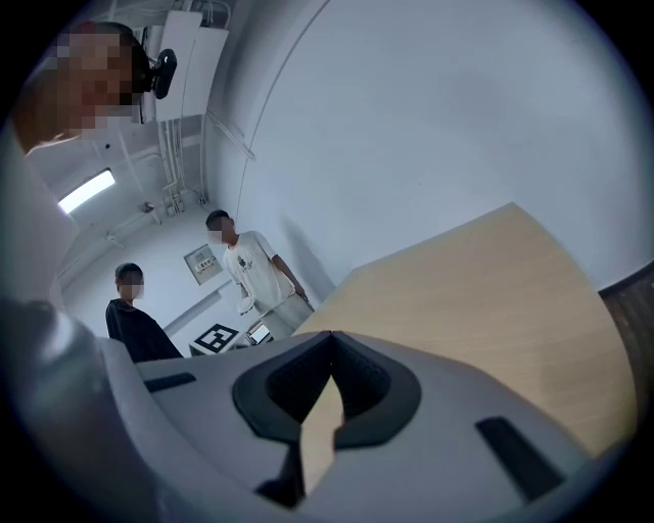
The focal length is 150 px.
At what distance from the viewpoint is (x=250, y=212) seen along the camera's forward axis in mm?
1662

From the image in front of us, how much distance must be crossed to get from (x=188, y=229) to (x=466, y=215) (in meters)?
3.447

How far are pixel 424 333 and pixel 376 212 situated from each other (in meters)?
0.652

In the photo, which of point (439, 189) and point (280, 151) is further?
point (280, 151)

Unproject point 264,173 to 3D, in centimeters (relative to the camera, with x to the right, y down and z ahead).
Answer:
(-55.2, -74.1, 116.0)

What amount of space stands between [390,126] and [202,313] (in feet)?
9.998

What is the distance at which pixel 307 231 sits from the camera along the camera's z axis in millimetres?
1218

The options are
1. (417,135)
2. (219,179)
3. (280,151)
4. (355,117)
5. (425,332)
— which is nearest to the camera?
(425,332)

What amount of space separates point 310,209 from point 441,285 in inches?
37.07

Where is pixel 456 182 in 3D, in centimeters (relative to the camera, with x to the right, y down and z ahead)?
(51.7, -31.6, 48.3)

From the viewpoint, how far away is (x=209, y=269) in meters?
2.189

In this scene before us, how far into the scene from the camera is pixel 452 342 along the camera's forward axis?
22.0cm

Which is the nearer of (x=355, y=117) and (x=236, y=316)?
(x=355, y=117)

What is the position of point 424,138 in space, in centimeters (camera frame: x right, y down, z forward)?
(38.6, -49.1, 46.8)

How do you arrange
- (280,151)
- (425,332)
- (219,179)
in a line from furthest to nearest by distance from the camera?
1. (219,179)
2. (280,151)
3. (425,332)

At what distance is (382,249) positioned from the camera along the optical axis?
880mm

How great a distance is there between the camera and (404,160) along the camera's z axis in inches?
22.40

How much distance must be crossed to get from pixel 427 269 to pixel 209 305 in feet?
9.358

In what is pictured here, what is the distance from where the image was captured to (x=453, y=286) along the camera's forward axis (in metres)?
0.332

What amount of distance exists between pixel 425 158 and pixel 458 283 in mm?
520

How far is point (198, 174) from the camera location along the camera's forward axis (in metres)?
1.898

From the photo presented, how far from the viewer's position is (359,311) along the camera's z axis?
55.1cm

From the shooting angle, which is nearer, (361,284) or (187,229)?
(361,284)
